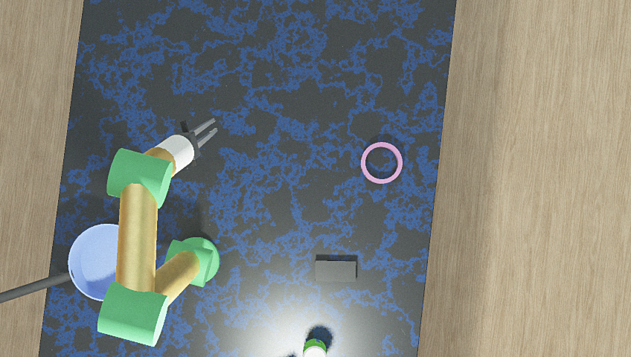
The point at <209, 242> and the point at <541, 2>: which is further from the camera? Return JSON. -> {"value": "point at <541, 2>"}
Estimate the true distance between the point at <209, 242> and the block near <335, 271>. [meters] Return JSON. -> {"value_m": 0.29}
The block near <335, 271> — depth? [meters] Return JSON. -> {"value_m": 2.15}
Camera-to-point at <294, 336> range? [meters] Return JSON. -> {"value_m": 2.17}
